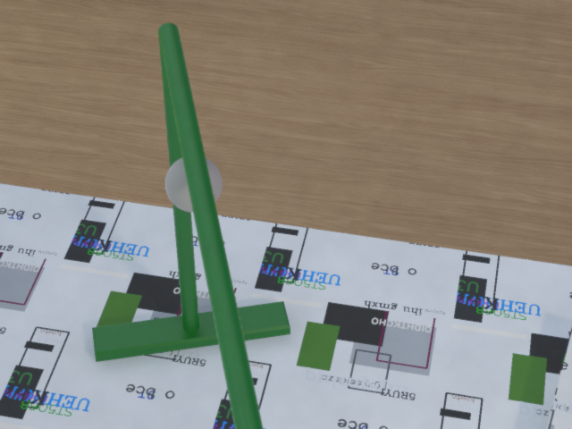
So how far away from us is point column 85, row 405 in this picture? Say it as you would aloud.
One hundred one centimetres.

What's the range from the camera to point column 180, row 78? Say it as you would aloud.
Eighty centimetres.

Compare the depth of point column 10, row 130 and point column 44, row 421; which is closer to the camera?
Point column 44, row 421.

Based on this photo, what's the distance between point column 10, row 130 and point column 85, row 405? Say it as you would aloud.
One hundred thirty-eight centimetres.

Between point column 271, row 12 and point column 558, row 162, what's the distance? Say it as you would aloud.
Sixty-seven centimetres.

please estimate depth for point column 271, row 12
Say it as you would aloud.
Two hundred fifty-seven centimetres.

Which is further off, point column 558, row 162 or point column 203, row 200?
Point column 558, row 162.

